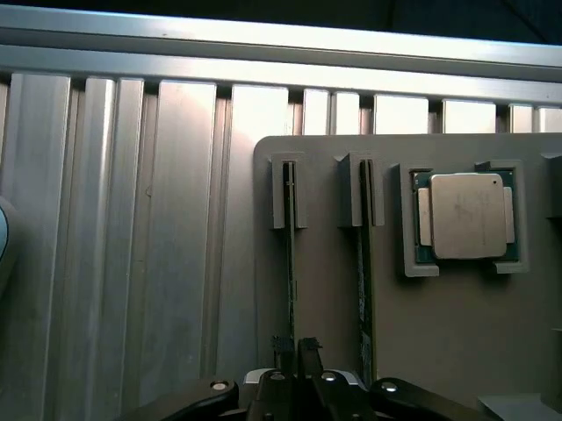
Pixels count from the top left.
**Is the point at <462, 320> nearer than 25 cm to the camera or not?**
Yep

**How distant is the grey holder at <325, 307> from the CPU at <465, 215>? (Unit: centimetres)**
approx 8.4 cm

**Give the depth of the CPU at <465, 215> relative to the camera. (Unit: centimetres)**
The camera is 17.1 cm from the CPU at <465, 215>.

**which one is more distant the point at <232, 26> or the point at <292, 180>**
The point at <232, 26> is the farther one.

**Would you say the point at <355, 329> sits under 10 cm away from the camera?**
Nope

